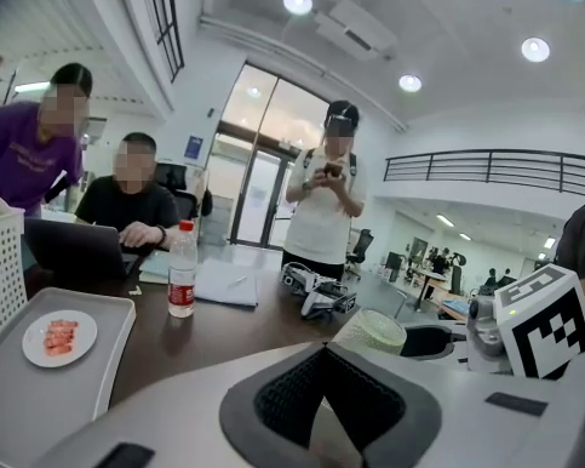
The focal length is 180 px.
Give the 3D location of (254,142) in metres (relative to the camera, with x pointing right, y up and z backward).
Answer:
(-0.897, 2.105, -4.066)

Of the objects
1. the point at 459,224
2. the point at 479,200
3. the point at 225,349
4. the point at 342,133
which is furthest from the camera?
the point at 459,224

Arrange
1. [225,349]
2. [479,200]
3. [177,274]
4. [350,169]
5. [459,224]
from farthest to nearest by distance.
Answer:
[459,224] → [479,200] → [350,169] → [177,274] → [225,349]

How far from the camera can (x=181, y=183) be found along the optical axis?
1182mm

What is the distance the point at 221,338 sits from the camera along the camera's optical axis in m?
0.360

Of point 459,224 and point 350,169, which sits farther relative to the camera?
point 459,224

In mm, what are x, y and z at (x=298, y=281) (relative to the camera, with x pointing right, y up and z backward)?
(19, -164, -612)

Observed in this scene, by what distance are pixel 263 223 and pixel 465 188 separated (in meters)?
4.734

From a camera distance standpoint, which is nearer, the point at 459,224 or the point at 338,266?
the point at 338,266

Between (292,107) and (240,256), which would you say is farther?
(292,107)

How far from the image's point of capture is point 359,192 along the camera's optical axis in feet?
3.142

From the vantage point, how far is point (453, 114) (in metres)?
3.166

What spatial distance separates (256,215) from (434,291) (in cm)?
444.9

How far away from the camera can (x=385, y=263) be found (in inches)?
207.52

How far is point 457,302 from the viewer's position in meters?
0.868

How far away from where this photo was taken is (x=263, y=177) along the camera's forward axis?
14.278ft

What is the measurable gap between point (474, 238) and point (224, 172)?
6450mm

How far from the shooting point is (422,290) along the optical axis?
2.712 m

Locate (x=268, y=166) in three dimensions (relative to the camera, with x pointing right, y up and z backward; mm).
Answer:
(-600, 1614, -4342)

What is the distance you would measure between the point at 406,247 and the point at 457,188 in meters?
2.633

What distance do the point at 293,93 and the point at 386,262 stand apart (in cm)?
545.2

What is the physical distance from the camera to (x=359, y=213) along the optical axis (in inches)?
38.68

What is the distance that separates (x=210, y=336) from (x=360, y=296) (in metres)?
3.011
